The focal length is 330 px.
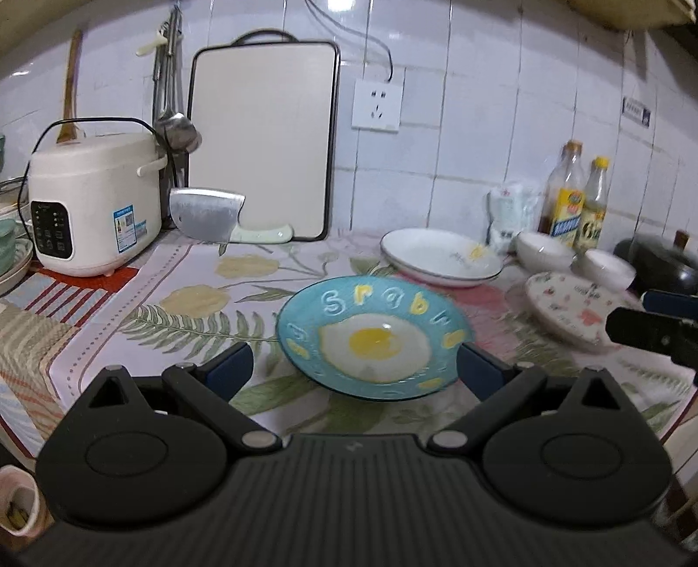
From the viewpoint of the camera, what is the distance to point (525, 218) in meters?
0.602

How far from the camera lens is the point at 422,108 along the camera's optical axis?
54.9 centimetres

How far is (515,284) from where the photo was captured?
1.665 ft

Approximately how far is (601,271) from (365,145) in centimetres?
50.5

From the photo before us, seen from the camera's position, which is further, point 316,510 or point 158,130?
point 158,130

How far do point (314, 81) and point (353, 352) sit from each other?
455mm

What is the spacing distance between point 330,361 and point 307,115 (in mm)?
421

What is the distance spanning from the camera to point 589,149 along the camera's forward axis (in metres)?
0.561

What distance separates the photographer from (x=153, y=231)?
0.520m

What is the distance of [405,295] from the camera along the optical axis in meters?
0.408

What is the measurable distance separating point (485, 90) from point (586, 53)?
306 mm

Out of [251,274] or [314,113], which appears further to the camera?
[314,113]

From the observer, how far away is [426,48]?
0.493 meters

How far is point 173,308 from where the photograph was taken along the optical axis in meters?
0.374

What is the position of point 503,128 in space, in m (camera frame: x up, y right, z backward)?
(0.285, 0.302, -0.557)

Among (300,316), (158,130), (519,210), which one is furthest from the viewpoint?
(519,210)

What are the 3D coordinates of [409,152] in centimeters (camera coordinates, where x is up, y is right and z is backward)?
(22.4, 10.9, -58.8)

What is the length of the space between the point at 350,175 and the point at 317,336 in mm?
366

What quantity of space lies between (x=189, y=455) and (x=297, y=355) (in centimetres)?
25.1

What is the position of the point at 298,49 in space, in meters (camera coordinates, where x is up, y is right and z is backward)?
(0.394, -0.096, -0.480)

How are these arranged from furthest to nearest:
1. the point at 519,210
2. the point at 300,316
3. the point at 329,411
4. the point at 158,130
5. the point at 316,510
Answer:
the point at 519,210, the point at 158,130, the point at 300,316, the point at 329,411, the point at 316,510

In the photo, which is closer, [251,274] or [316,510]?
[316,510]

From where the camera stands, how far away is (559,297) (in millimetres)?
456
